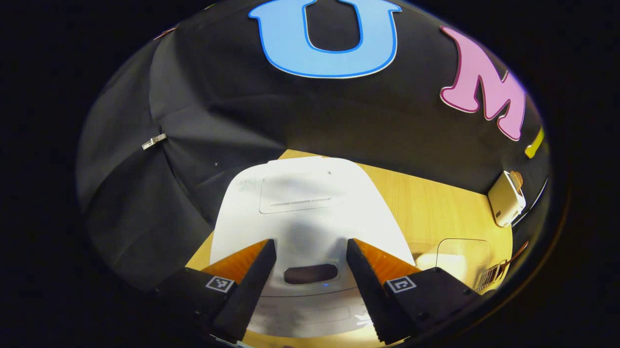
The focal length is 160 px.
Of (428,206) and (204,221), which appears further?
(204,221)

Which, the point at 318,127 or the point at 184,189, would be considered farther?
the point at 184,189

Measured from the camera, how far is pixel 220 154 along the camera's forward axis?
591 mm

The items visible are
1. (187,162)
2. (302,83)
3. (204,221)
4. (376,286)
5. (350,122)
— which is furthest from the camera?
(204,221)

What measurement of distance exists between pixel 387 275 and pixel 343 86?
14.26 inches

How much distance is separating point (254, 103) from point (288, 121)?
123 mm

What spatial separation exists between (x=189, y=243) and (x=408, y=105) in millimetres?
980

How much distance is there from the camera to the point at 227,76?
32.4cm

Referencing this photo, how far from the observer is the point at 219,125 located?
0.507 metres

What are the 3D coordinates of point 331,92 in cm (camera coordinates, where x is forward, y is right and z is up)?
(31.3, 4.7, 21.1)

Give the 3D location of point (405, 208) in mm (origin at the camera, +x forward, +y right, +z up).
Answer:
(372, 266, -108)

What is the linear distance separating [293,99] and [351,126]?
17.1 centimetres

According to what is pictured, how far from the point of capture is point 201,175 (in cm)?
59.2

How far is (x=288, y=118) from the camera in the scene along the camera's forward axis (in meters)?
0.440

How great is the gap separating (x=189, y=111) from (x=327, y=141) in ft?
1.741

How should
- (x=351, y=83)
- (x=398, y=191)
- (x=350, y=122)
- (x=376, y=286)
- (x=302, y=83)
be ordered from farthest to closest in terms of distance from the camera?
(x=398, y=191) > (x=350, y=122) > (x=302, y=83) > (x=351, y=83) > (x=376, y=286)

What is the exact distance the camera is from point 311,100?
0.352m

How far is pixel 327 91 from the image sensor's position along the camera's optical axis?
31.4cm

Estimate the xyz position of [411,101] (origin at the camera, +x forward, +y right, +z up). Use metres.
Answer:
(0.257, 0.217, 0.180)

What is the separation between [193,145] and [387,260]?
71.2 centimetres

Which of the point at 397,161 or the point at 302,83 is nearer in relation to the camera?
the point at 302,83

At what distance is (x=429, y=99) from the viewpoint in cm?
22.9

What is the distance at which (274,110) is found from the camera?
16.45 inches
